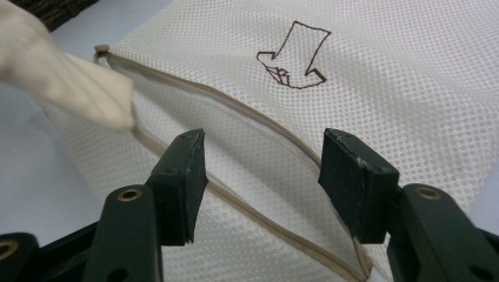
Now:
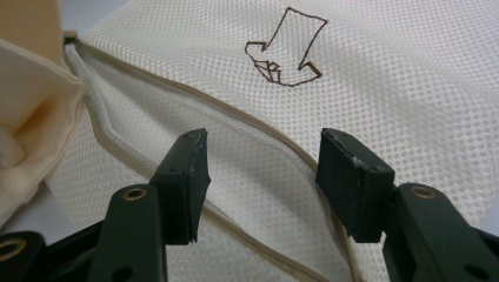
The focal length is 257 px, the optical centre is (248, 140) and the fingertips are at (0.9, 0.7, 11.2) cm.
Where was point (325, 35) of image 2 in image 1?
[328, 45]
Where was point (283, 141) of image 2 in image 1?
[290, 139]
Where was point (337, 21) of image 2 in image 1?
[339, 32]
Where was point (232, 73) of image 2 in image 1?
[246, 76]
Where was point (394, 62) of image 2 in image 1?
[391, 67]
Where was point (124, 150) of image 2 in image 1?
[155, 142]
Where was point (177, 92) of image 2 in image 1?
[198, 91]
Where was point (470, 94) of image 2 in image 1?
[459, 94]
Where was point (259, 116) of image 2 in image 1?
[269, 114]
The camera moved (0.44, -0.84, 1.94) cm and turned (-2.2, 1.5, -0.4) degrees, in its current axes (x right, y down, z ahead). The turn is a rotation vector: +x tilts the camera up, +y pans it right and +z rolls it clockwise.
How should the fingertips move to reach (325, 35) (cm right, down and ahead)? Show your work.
Match in image 1: (328, 45)
Lens distortion: small
Corrected for the turn = (328, 45) rotated by (2.2, -1.5, 0.4) degrees = (323, 35)
Shift in x = 323 - 325 = -2 px, too small to triangulate
Estimated depth ≈ 17.6 cm
Right of the camera = (x - centre x) · depth / focal length = (325 - 248) · 17.6 / 257 = 5.3 cm
Down from the camera = (y - centre y) · depth / focal length = (35 - 140) · 17.6 / 257 = -7.2 cm
From the fingertips = (right, down, depth) - fingertips = (5.3, -7.2, 17.6) - (0.9, 0.7, 11.2) = (4.4, -7.9, 6.4) cm
Between the fingers? no
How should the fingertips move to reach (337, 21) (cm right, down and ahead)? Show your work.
Match in image 1: (339, 32)
Lens distortion: small
Corrected for the turn = (339, 32) rotated by (2.2, -1.5, 0.4) degrees = (334, 22)
Shift in x = 334 - 337 = -3 px, too small to triangulate
Estimated depth ≈ 17.8 cm
Right of the camera = (x - centre x) · depth / focal length = (337 - 248) · 17.8 / 257 = 6.2 cm
Down from the camera = (y - centre y) · depth / focal length = (21 - 140) · 17.8 / 257 = -8.2 cm
From the fingertips = (right, down, depth) - fingertips = (6.2, -8.2, 17.8) - (0.9, 0.7, 11.2) = (5.3, -8.9, 6.6) cm
Between the fingers? no
